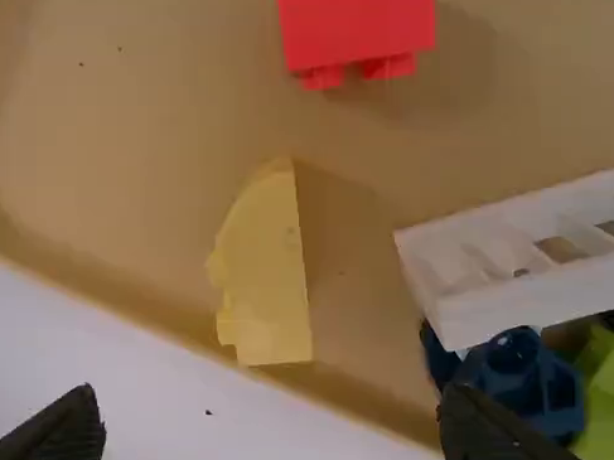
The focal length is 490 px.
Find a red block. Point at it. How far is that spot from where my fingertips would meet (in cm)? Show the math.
Where the fingertips would meet: pixel (271, 410), depth ≈ 9.5 cm
Red block: pixel (357, 17), depth ≈ 10.6 cm
Ahead = object depth − fingertip depth = 10.6 − 9.5 = 1.1 cm
Right of the fingertips ≈ 1.9 cm
Down from the fingertips ≈ -8.1 cm
Distance = √(ahead² + right² + down²) = √(1.1² + 1.9² + (-8.1)²) = 8.4 cm
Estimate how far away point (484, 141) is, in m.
0.144
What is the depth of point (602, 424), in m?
0.140
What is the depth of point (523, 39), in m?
0.136
